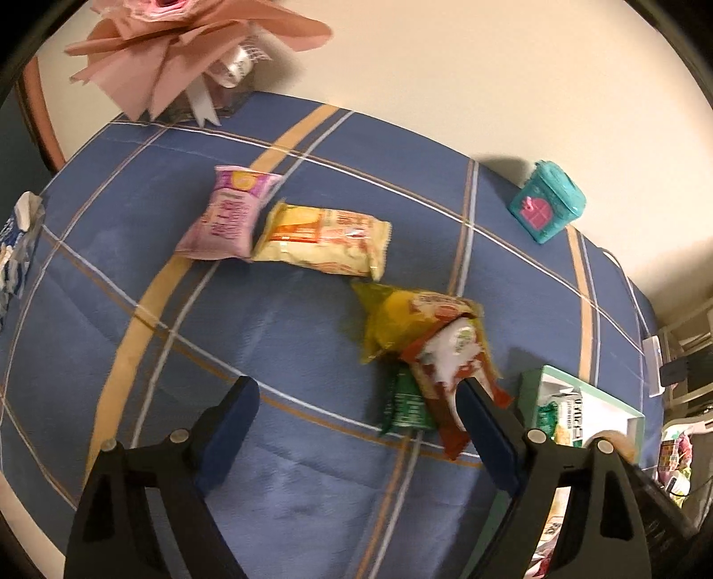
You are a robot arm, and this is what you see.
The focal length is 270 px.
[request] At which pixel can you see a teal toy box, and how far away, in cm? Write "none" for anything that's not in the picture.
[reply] (548, 209), 26.0 cm
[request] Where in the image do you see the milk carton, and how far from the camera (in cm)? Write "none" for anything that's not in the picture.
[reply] none
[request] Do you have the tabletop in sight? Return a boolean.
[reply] true
